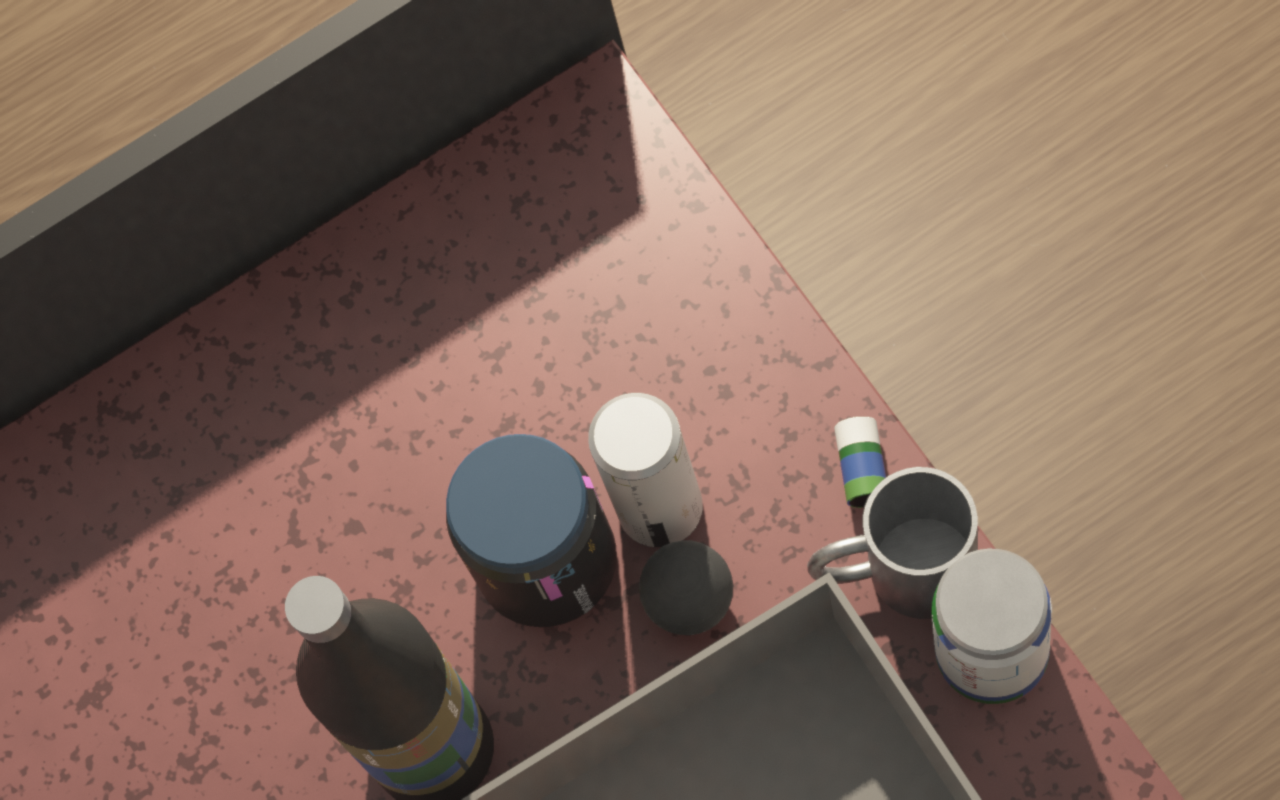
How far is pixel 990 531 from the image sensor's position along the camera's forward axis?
237.1 centimetres

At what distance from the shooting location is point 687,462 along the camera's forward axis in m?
1.573

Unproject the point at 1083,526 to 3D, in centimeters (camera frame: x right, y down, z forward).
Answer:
(39.0, 11.1, 236.2)

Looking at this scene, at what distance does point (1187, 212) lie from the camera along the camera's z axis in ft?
8.059

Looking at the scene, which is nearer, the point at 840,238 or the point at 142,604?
the point at 142,604

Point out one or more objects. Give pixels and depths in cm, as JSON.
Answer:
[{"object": "ball", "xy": [686, 587], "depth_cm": 158.2}, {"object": "jar", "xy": [531, 530], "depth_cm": 154.1}]

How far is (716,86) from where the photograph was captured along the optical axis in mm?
2563

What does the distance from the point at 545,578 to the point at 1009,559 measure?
26.6cm

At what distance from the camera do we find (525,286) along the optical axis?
172.6 centimetres

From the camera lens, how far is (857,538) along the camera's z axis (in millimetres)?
1556

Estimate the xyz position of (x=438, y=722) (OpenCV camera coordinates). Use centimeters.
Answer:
(-11.1, 17.8, 148.4)

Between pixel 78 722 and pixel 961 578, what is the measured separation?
556 mm

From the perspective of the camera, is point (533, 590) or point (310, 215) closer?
point (533, 590)

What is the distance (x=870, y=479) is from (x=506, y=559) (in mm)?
236

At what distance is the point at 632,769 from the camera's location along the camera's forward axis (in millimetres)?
1601

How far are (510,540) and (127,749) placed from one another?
29.5 centimetres

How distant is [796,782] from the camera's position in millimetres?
1585
